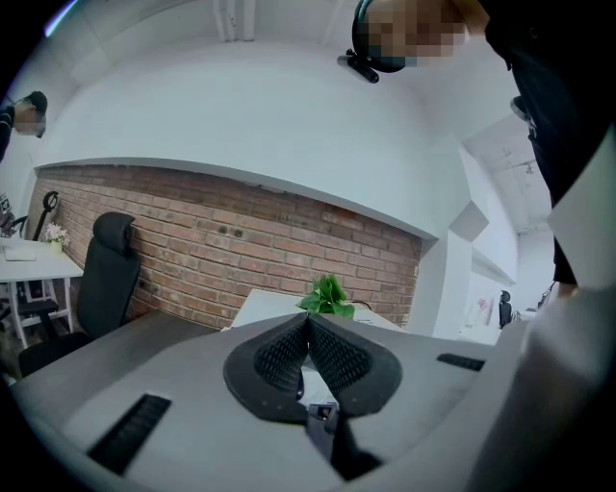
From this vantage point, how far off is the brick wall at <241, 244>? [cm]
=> roughly 58.4 centimeters
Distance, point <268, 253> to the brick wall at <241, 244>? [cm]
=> roughly 12.1 centimeters
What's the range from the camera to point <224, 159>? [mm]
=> roughly 454 millimeters
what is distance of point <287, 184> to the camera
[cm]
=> roughly 53.6 centimeters
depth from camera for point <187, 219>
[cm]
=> roughly 53.2 centimeters
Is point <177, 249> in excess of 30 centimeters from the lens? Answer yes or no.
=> yes
